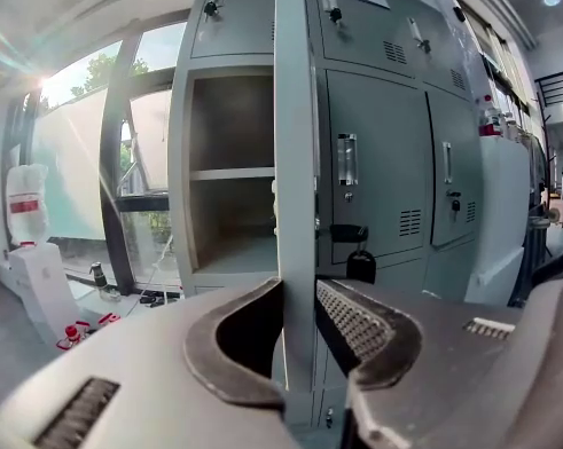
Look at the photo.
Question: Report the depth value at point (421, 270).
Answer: Approximately 399 millimetres.

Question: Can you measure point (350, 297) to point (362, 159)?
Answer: Approximately 328 millimetres.

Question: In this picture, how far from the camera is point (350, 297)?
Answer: Approximately 74 millimetres.

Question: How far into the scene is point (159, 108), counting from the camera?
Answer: Approximately 895 millimetres.

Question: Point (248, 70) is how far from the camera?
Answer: Approximately 262 millimetres.

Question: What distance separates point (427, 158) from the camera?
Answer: Approximately 329 millimetres.

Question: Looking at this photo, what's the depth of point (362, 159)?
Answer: Approximately 320 millimetres.

